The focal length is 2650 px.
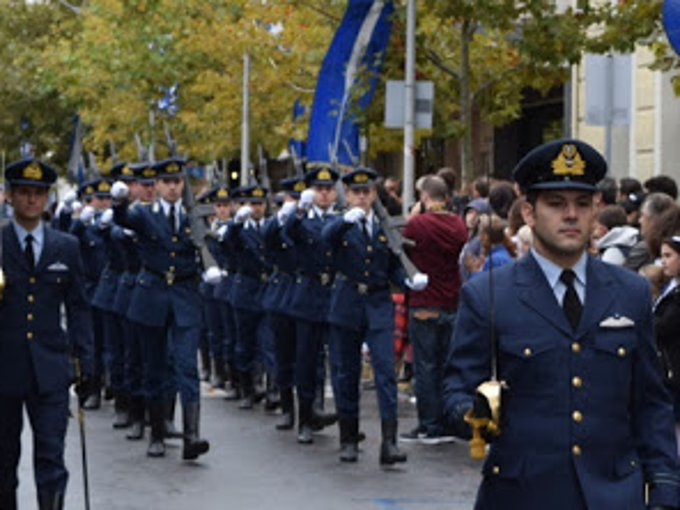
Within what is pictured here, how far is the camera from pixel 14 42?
238 feet

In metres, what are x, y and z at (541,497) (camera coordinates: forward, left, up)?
(7.45, -0.57, -0.68)

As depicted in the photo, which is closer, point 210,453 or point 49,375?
point 49,375

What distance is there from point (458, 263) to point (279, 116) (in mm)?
29373

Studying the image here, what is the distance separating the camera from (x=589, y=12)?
98.9ft

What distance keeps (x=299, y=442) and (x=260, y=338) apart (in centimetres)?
437

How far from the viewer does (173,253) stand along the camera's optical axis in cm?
1978

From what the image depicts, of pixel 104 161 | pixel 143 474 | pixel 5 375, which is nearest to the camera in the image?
pixel 5 375

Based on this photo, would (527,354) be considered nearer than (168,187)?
Yes

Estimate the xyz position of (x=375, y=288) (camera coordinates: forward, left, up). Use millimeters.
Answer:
(18999, -255, -239)

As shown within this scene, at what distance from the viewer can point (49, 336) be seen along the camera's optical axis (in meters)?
13.0

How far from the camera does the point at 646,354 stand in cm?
763

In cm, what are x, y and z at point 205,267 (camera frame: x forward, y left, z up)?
(1996, 101, -9)

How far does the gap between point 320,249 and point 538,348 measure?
11953mm

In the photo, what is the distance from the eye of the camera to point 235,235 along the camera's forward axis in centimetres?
2496

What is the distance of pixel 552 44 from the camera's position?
31.2 metres

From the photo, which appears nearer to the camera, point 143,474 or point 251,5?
point 143,474

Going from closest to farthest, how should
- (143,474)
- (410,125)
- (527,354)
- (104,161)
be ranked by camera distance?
(527,354)
(143,474)
(410,125)
(104,161)

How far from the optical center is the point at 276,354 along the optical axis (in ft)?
72.4

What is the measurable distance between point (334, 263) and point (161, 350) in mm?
1501

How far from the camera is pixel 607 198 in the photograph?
1972 cm

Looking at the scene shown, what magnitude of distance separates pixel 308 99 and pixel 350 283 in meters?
25.0

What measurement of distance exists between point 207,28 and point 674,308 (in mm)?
31246
